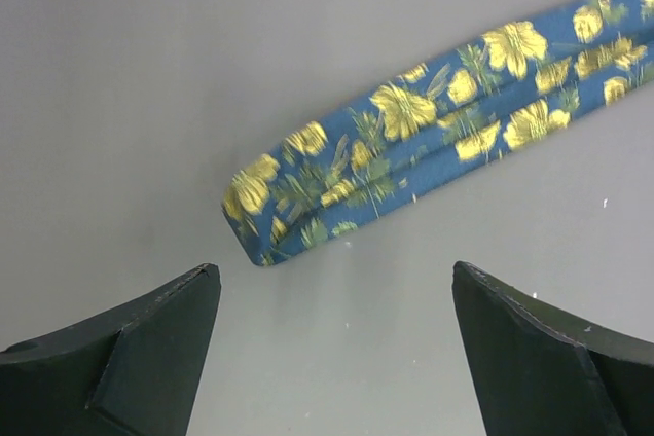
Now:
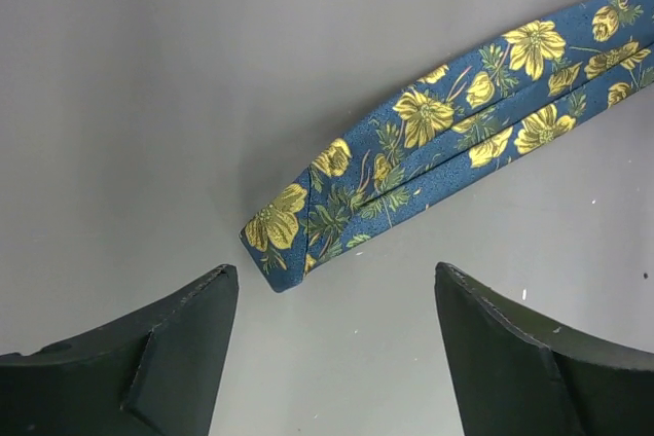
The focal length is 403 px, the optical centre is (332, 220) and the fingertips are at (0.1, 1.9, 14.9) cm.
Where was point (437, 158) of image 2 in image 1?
[422, 150]
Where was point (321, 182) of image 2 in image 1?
[293, 156]
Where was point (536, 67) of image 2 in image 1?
[518, 64]
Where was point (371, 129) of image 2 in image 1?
[347, 115]
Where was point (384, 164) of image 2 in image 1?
[362, 149]
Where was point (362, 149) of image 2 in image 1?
[338, 133]
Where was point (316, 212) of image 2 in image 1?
[285, 180]
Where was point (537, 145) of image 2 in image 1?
[528, 139]
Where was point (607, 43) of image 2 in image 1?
[592, 40]
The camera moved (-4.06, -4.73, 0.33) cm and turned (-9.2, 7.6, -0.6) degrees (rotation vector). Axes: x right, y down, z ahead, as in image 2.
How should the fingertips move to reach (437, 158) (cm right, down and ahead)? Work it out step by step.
Match in image 1: (422, 150)
Lens distortion: small
With the camera's turn undone = (422, 150) rotated by (9.2, -7.6, 0.6) degrees = (371, 84)
Parallax in y = 84 - 158 = -74 px
Pixels from centre = 84 - 220 = -136 px
Depth = (focal length * move down - pixels from centre * move ahead) / parallax = (403 * (-4.73) - (-136) * 0.33) / (-74) = (-1906.19 - (-44.88)) / (-74) = -1861.31 / (-74) = 25.2 cm
Right of the camera = (x - centre x) * depth / focal length = (437 - 332) * 25.2 / 403 = 6.6 cm
Down from the camera = (y - centre y) * depth / focal length = (158 - 220) * 25.2 / 403 = -3.9 cm
From the fingertips = (right, down, depth) - fingertips = (6.6, -3.9, 25.2) - (0.1, 1.9, 14.9) = (6.5, -5.8, 10.3) cm
Between the fingers? no
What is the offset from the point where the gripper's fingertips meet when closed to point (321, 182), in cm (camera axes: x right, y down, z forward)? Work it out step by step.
Match in image 1: (293, 156)
Lens distortion: small
With the camera's turn undone = (293, 156) rotated by (9.2, -7.6, 0.6) degrees = (236, 84)
Parallax in y = 84 - 182 = -98 px
Pixels from centre = 84 - 220 = -136 px
Depth = (focal length * move down - pixels from centre * move ahead) / parallax = (403 * (-4.73) - (-136) * 0.33) / (-98) = (-1906.19 - (-44.88)) / (-98) = -1861.31 / (-98) = 19.0 cm
Right of the camera = (x - centre x) * depth / focal length = (321 - 332) * 19.0 / 403 = -0.5 cm
Down from the camera = (y - centre y) * depth / focal length = (182 - 220) * 19.0 / 403 = -1.8 cm
From the fingertips = (right, down, depth) - fingertips = (-0.5, -1.8, 19.0) - (0.1, 1.9, 14.9) = (-0.6, -3.7, 4.1) cm
Between the fingers? no
